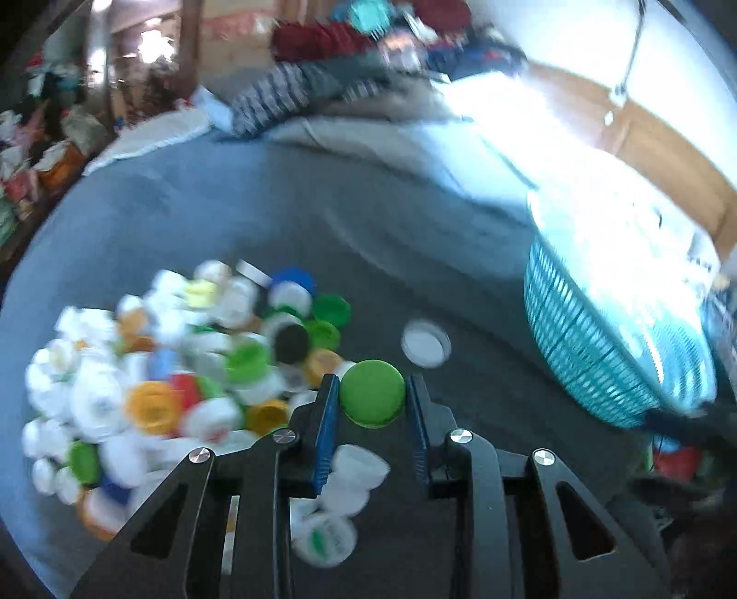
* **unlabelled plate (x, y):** Not in the image
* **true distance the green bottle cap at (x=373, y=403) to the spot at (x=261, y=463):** 2in
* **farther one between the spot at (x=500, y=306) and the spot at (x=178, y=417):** The spot at (x=500, y=306)
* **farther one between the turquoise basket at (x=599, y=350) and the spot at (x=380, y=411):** The turquoise basket at (x=599, y=350)
